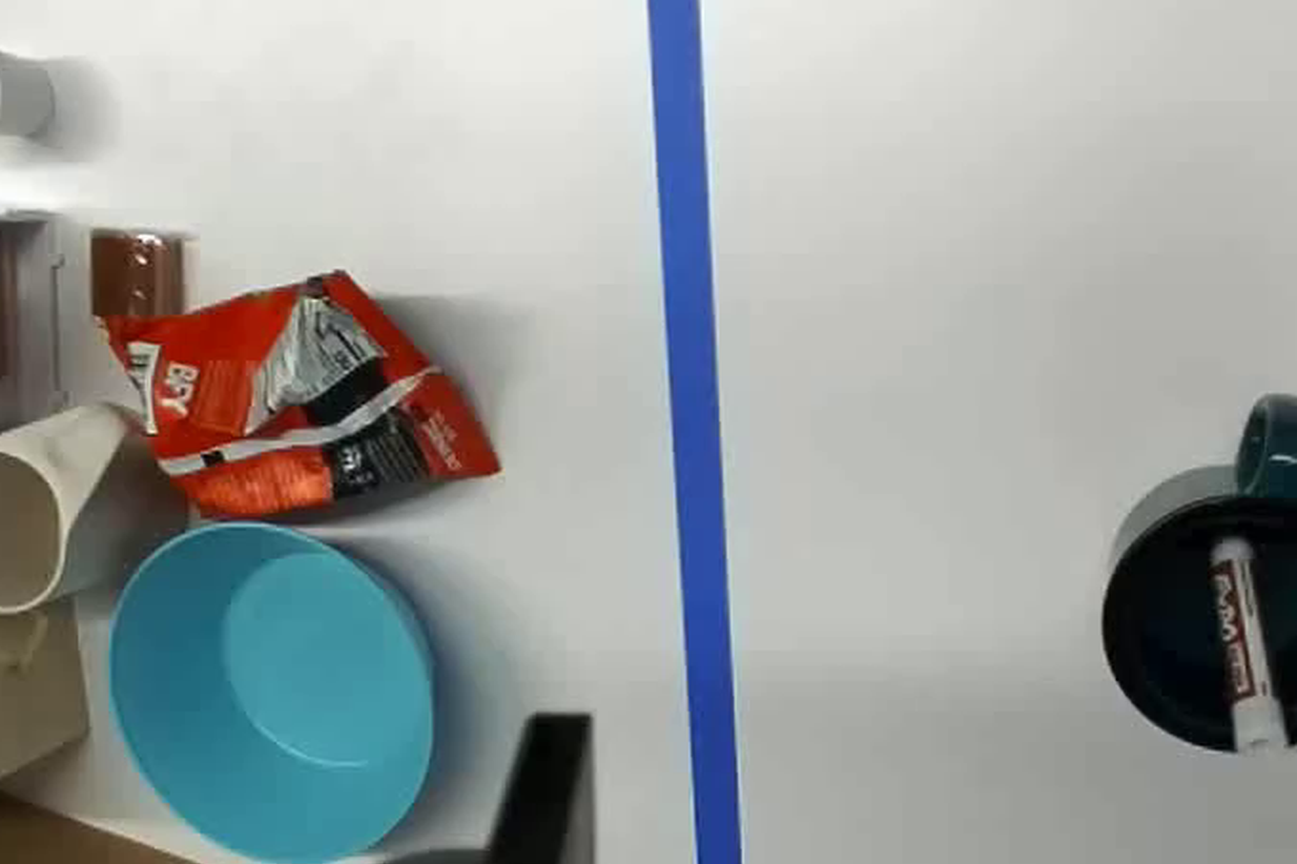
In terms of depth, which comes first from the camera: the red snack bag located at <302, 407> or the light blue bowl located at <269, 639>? the red snack bag
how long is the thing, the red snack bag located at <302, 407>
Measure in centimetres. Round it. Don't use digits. fifteen centimetres
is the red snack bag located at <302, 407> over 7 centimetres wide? yes
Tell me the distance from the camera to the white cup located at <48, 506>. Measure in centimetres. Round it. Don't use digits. seventy-one centimetres
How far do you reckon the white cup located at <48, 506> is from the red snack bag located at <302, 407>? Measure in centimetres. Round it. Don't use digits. seventeen centimetres
